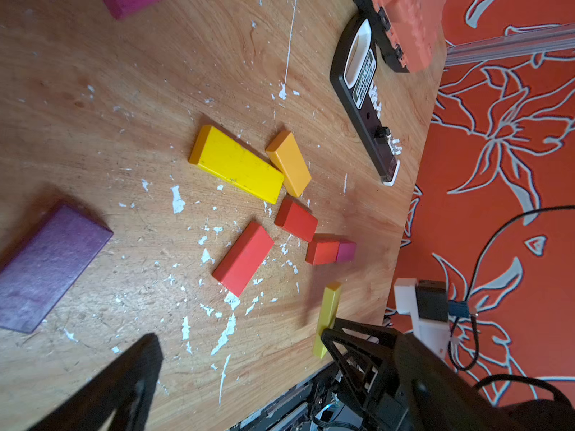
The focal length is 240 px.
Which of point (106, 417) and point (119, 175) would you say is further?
point (119, 175)

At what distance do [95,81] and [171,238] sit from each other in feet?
0.332

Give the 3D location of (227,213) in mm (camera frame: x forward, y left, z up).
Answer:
(212, 54, 2)

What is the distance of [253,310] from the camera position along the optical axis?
26.5 centimetres

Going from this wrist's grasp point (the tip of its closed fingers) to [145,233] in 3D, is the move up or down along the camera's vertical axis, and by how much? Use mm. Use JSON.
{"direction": "up", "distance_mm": 36}

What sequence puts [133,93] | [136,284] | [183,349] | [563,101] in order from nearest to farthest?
[133,93], [136,284], [183,349], [563,101]

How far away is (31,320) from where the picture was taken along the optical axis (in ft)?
0.384

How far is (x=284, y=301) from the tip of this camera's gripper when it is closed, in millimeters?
215

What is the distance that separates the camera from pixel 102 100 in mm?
131

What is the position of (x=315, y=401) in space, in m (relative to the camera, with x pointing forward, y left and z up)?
(0.423, -0.046, -0.297)

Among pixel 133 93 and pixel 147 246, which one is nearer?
pixel 133 93

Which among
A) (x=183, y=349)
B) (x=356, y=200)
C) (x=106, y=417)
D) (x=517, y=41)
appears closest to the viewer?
(x=106, y=417)

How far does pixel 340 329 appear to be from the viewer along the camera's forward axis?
1.126 ft

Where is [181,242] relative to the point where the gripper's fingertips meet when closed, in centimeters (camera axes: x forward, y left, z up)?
(8.8, 7.9, 2.8)

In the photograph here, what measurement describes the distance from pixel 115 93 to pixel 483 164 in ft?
2.568

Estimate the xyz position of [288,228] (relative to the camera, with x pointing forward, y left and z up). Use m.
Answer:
(0.261, -0.001, -0.013)

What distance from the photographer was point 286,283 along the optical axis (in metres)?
0.301

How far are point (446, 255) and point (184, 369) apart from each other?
686mm

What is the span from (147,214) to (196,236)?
0.139 feet

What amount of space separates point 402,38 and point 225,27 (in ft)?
0.852

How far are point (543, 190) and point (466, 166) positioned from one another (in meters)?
0.154

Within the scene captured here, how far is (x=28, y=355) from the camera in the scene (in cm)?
13.0

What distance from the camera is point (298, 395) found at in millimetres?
393

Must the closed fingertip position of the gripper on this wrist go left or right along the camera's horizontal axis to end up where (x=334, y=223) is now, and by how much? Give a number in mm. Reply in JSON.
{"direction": "right", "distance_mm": 74}

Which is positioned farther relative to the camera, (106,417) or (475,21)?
(475,21)

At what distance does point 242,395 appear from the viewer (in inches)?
10.96

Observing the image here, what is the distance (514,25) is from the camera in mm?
577
